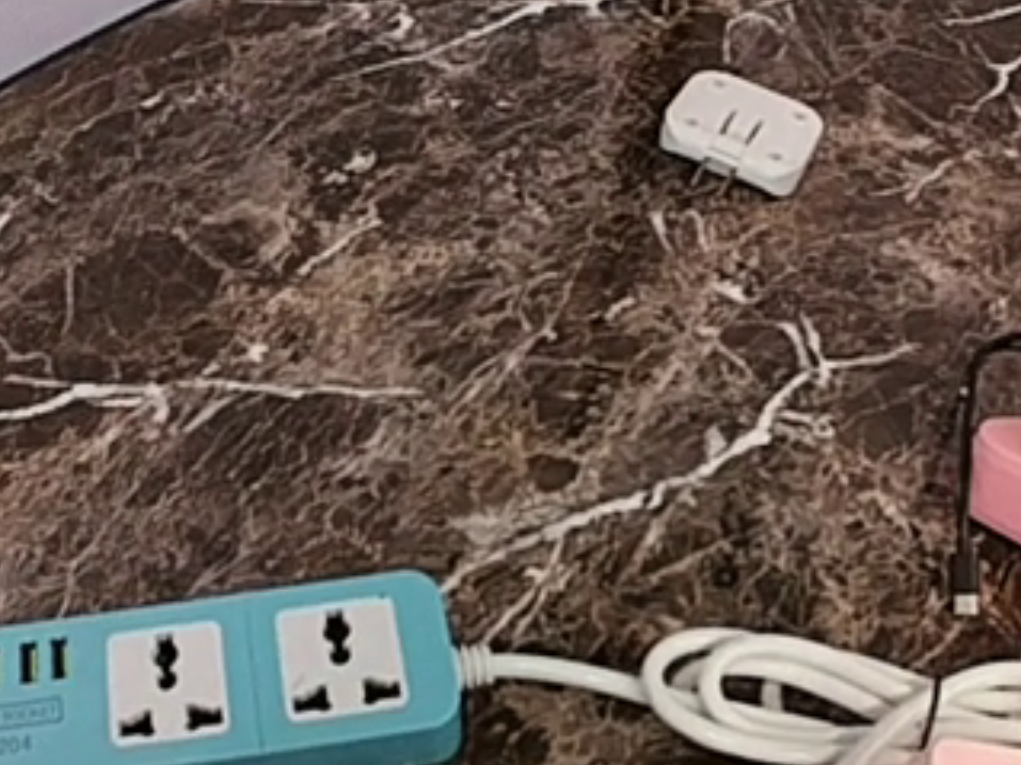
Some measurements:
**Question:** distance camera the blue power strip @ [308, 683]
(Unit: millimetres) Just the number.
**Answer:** 288

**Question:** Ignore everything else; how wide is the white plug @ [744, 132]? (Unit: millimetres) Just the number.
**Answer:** 65

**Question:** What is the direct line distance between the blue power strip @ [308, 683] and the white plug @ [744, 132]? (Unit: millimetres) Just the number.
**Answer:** 304

